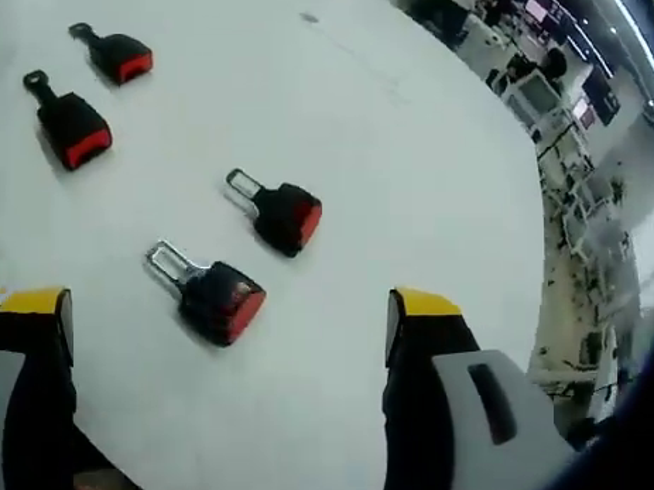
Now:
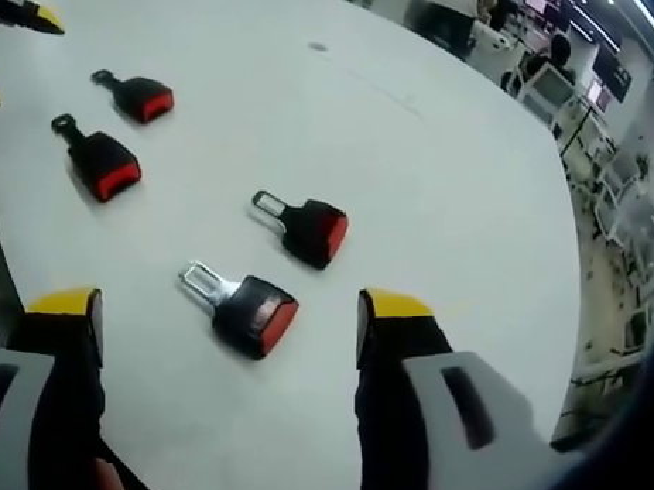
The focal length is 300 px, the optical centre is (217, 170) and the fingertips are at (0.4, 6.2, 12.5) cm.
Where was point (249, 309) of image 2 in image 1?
[218, 296]
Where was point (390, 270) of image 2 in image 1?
[359, 261]
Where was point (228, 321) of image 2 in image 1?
[195, 306]
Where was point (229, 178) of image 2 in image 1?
[203, 153]
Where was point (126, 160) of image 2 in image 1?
[97, 126]
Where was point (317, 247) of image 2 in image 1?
[289, 234]
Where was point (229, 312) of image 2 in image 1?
[197, 298]
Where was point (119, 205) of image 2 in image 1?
[87, 174]
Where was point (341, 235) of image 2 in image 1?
[314, 223]
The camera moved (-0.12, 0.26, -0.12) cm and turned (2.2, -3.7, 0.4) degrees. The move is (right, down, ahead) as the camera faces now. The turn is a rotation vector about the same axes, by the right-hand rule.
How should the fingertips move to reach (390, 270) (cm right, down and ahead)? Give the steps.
In image 1: (359, 261)
Lens distortion: too large to triangulate
Depth ≈ 25.1 cm
Right of the camera ≈ 17.3 cm
Down from the camera ≈ 10.0 cm
From the fingertips = (right, down, depth) − fingertips = (17.3, 10.0, 25.1) − (0.4, 6.2, 12.5) = (16.9, 3.8, 12.6) cm
Between the fingers? no
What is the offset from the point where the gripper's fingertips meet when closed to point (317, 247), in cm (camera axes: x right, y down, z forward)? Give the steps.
In image 1: (289, 234)
Lens distortion: small
Corrected for the turn = (289, 234) rotated by (-2.2, 3.7, -0.4) degrees = (311, 247)
Disparity in x = 311 − 317 = -6 px, too small to triangulate
Depth ≈ 23.9 cm
Right of the camera ≈ 8.5 cm
Down from the camera ≈ 6.6 cm
From the fingertips = (right, down, depth) − fingertips = (8.5, 6.6, 23.9) − (0.4, 6.2, 12.5) = (8.1, 0.4, 11.4) cm
Between the fingers? no
